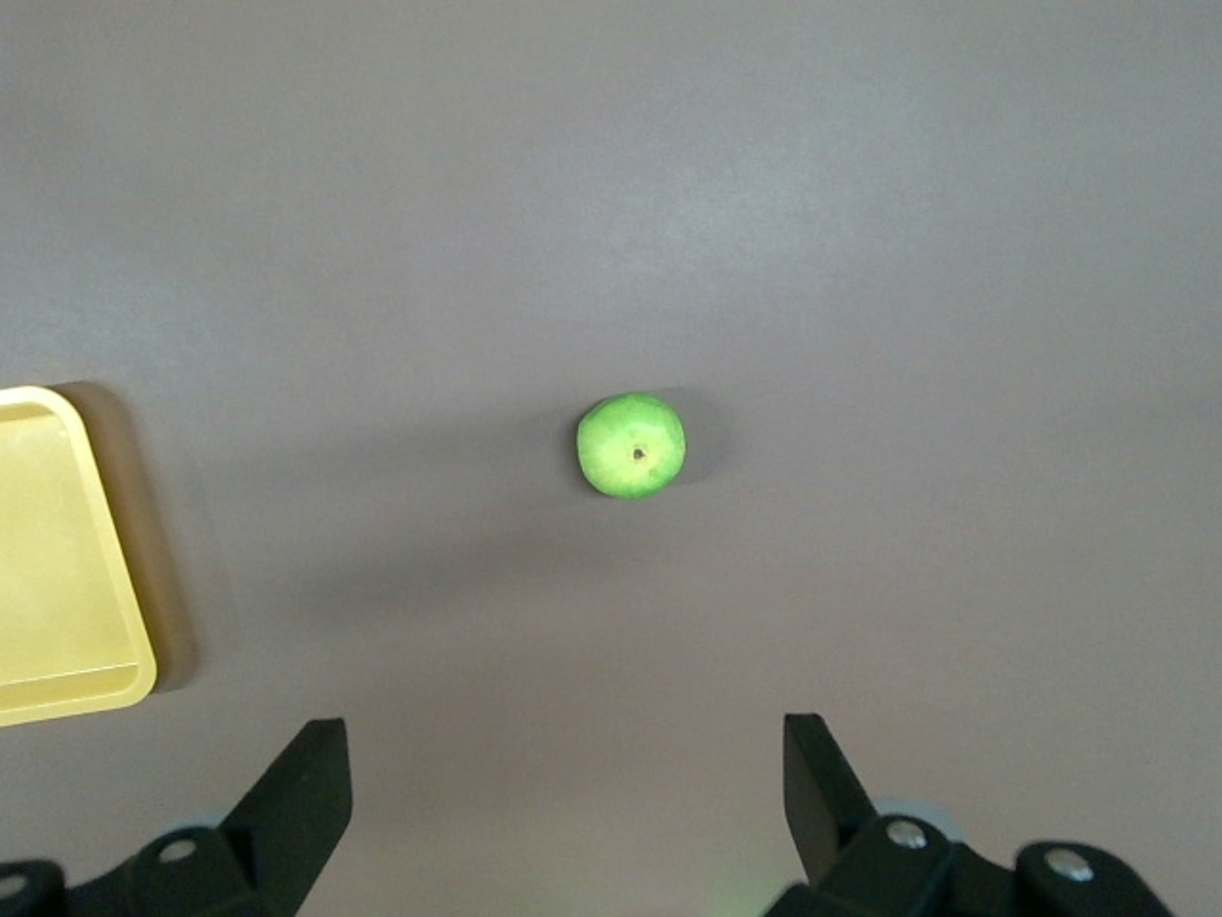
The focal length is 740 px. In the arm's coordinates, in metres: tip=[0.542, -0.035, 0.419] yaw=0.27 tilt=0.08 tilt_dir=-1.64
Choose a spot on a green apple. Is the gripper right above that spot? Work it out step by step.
Green apple: at (631, 438)
Going straight down, the gripper lands at: (607, 451)
Offset right in the picture ~ 0.016 m
Offset up in the picture ~ 0.009 m
Picture right, in the arm's axes = (cos(yaw), sin(yaw)) = (cos(0.27), sin(0.27)) = (0.964, 0.267)
Picture up, in the arm's axes = (-sin(yaw), cos(yaw)) = (-0.267, 0.964)
Move = offset right * picture right + offset up * picture up = 0.016 * (0.964, 0.267) + 0.009 * (-0.267, 0.964) = (0.013, 0.013) m
Target = tip + move = (0.542, -0.035) + (0.013, 0.013) = (0.555, -0.022) m
Distance to move = sqrt(0.013**2 + 0.013**2) = 0.018 m
Lined up (within 0.02 m)? 0.018 < 0.02, so yes
